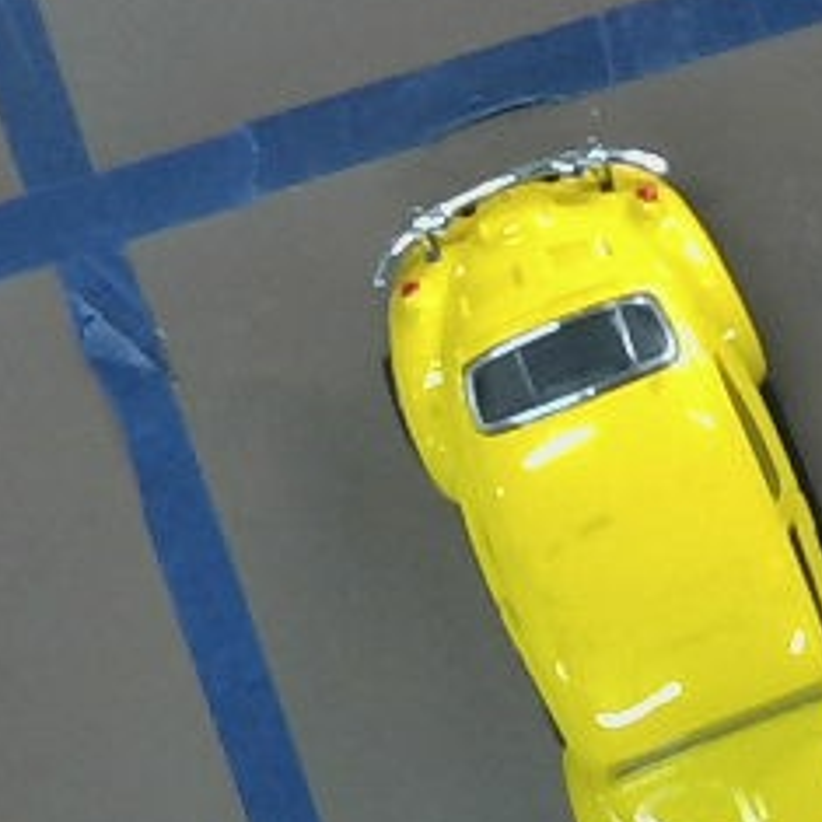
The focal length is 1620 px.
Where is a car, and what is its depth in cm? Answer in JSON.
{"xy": [575, 358], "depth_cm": 19.9}
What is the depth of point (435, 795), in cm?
23.7
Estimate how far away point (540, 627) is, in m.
0.202
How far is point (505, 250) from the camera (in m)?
0.207
